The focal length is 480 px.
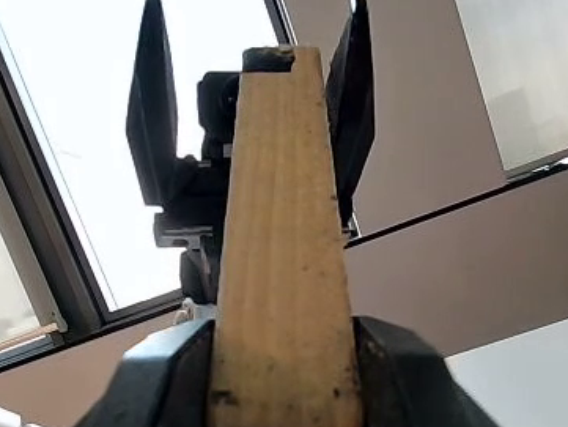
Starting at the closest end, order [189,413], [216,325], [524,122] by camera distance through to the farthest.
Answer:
[189,413] < [216,325] < [524,122]

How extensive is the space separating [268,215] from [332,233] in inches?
0.70

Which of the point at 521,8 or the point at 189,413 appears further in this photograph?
the point at 521,8

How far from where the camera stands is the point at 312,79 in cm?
17.4

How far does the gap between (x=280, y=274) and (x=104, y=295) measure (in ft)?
5.810

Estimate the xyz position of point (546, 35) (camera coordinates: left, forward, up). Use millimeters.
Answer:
(-815, 1584, 538)

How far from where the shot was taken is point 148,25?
0.608 feet

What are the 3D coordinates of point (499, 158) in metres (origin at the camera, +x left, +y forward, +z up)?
(-0.649, 1.475, 0.161)

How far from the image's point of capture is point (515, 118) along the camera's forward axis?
158.3cm

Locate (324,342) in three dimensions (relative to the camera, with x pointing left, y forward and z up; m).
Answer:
(-0.008, 0.093, -0.026)

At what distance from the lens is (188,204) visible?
202 mm

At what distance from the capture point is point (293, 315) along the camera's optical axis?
0.097 metres

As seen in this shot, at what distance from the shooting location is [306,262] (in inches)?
4.22

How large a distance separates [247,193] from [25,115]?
6.076 feet

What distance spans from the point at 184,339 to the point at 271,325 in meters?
0.020

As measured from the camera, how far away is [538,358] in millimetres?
668

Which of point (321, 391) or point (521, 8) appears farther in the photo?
point (521, 8)

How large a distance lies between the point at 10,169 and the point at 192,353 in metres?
1.898

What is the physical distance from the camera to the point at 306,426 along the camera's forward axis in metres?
0.082

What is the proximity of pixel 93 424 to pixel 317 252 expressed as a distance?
6.0cm

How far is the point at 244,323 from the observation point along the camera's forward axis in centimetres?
9.6

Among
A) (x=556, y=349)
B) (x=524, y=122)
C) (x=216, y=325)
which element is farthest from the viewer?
(x=524, y=122)

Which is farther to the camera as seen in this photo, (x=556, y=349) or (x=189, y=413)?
(x=556, y=349)
